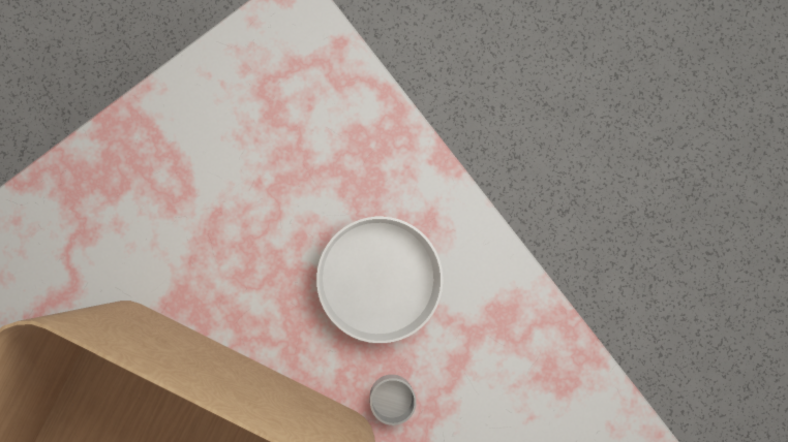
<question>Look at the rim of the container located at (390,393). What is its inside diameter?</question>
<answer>0.04 metres.</answer>
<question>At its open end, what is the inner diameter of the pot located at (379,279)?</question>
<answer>0.11 metres.</answer>
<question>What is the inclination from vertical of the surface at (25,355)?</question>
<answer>0 deg.</answer>
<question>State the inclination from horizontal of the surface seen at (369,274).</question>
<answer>0 deg.</answer>
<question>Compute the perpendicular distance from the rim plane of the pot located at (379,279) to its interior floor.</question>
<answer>0.05 metres.</answer>
